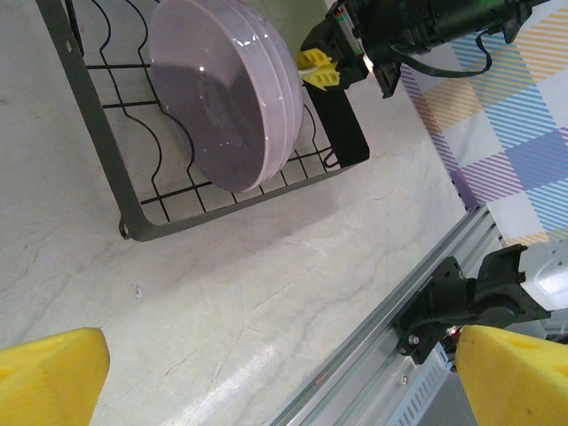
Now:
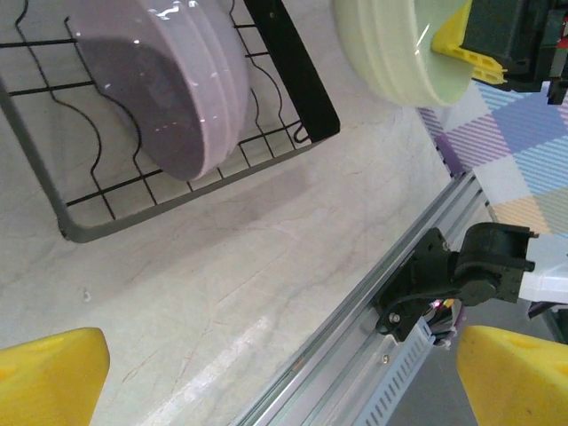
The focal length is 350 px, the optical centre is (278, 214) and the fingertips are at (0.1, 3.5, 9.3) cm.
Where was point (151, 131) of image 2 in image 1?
[203, 148]
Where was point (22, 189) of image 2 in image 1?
[91, 189]
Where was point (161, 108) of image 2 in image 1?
[215, 128]
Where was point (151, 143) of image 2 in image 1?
[202, 158]
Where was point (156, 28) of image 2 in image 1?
[238, 55]
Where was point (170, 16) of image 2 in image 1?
[249, 46]
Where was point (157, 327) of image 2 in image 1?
[198, 327]
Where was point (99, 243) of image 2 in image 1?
[152, 244]
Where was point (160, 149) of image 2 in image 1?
[212, 163]
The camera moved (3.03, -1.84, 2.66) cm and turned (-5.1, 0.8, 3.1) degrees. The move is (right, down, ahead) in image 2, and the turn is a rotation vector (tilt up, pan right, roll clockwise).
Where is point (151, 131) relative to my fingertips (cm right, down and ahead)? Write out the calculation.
Match in image 1: (203, 148)
Lens distortion: small
Without the rotation = (203, 148) rotated by (5.1, -0.8, -3.1) degrees = (192, 119)
Disparity in x = 192 − 151 = 41 px
Pixels from centre = 192 − 278 = -86 px
Depth = (focal length × move right − pixels from centre × move ahead) ÷ disparity = (350 × 3.03 − (-86) × 2.66) ÷ 41 = (1060.5 − (-228.76)) ÷ 41 = 1289.26 ÷ 41 = 31.4 cm
Right of the camera ≈ -11.6 cm
Down from the camera ≈ -7.5 cm
Offset = (right, down, depth) − fingertips = (-11.6, -7.5, 31.4) − (0.1, 3.5, 9.3) = (-11.7, -11.0, 22.1) cm
If I closed now, would that point be between the fingertips? no
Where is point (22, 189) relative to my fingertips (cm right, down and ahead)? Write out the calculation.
Match in image 1: (91, 189)
Lens distortion: small
Without the rotation = (91, 189) rotated by (5.1, -0.8, -3.1) degrees = (81, 168)
Disparity in x = 81 − 22 = 59 px
Pixels from centre = 81 − 278 = -197 px
Depth = (focal length × move right − pixels from centre × move ahead) ÷ disparity = (350 × 3.03 − (-197) × 2.66) ÷ 59 = (1060.5 − (-524.02)) ÷ 59 = 1584.52 ÷ 59 = 26.9 cm
Right of the camera ≈ -20.0 cm
Down from the camera ≈ -1.9 cm
Offset = (right, down, depth) − fingertips = (-20.0, -1.9, 26.9) − (0.1, 3.5, 9.3) = (-20.1, -5.4, 17.6) cm
If I closed now, would that point be between the fingertips? no
